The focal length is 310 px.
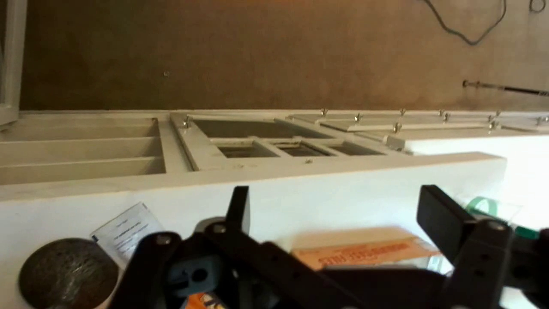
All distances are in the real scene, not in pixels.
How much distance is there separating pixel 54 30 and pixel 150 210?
1148 millimetres

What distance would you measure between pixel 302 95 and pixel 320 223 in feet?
3.805

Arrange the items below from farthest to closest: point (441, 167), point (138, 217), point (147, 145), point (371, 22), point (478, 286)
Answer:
1. point (371, 22)
2. point (147, 145)
3. point (441, 167)
4. point (138, 217)
5. point (478, 286)

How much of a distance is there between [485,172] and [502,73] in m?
1.824

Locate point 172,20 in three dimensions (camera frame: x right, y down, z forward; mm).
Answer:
(-417, -542, 1257)

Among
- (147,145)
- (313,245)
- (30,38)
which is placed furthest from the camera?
(30,38)

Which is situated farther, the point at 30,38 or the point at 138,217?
the point at 30,38

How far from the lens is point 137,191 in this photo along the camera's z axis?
34.9 cm

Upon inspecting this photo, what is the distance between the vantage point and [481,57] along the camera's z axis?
186.6 cm

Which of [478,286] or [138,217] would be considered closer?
[478,286]

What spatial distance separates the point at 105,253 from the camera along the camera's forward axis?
0.352 m

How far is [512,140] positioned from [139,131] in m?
1.135

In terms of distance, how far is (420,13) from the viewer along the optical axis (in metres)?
1.642

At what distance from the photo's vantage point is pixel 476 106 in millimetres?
1950

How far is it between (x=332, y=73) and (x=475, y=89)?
0.992 meters

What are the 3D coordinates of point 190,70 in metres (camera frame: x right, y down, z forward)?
(-0.363, -0.361, 1.328)

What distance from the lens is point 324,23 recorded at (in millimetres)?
1475

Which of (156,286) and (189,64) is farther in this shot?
(189,64)

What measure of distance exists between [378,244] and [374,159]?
0.129 m

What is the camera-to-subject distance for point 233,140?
0.728m

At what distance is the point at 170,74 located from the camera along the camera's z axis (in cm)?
130.6

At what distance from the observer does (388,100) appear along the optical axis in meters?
1.712

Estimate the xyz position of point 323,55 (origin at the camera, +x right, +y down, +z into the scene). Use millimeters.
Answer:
(223, -486, 1514)
